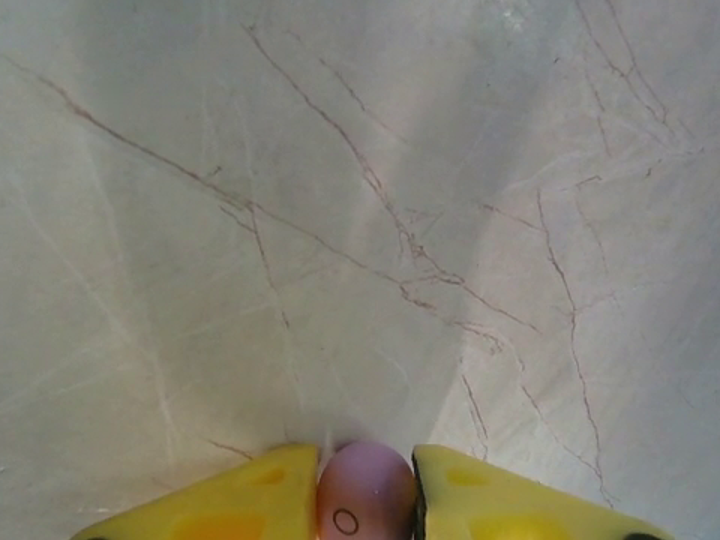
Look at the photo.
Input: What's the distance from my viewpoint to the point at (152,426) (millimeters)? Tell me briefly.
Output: 79 millimetres.
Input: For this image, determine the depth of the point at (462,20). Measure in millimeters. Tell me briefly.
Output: Around 74 millimetres.
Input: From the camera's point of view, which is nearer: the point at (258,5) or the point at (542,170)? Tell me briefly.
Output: The nearer one is the point at (258,5).
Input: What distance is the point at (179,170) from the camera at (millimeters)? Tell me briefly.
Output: It's about 67 millimetres away.
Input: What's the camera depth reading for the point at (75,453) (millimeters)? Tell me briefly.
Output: 76 millimetres, roughly.
